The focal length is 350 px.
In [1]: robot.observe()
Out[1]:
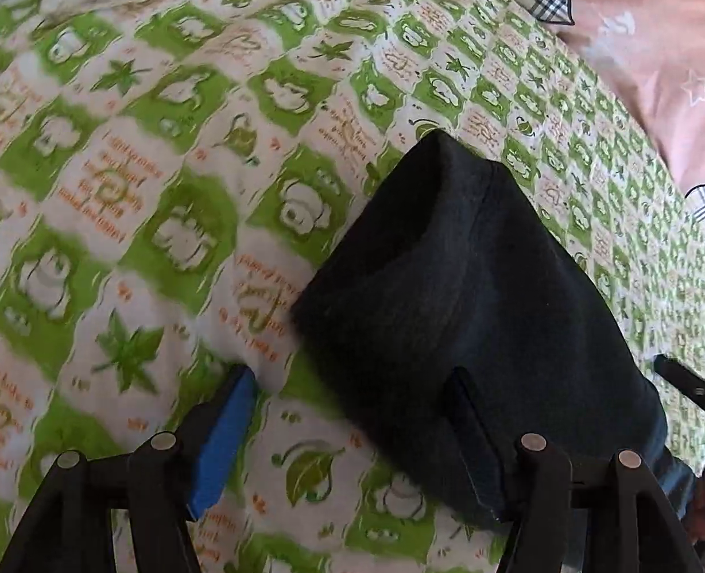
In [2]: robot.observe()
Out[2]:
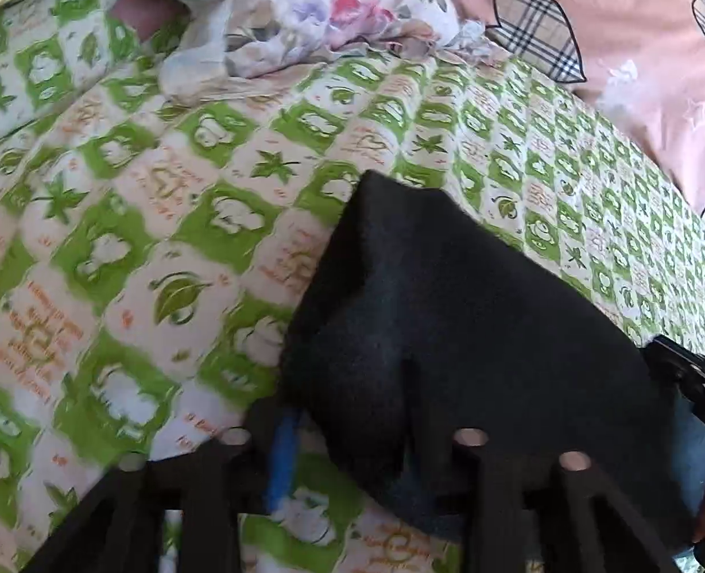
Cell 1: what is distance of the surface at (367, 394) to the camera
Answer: 11.7 centimetres
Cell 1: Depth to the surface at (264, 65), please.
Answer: 14.8 centimetres
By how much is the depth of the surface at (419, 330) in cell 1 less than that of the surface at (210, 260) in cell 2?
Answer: 2.5 centimetres
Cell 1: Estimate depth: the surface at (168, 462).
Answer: 6.6 centimetres
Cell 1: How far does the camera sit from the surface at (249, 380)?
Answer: 10.7 centimetres
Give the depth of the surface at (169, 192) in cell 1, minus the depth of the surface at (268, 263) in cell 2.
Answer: -3.5 centimetres
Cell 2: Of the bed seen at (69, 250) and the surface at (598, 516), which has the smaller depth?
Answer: the surface at (598, 516)
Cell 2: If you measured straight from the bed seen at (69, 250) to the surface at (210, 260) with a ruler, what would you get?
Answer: 6.4 centimetres
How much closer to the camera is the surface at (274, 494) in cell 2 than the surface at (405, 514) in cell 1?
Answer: 4.7 centimetres
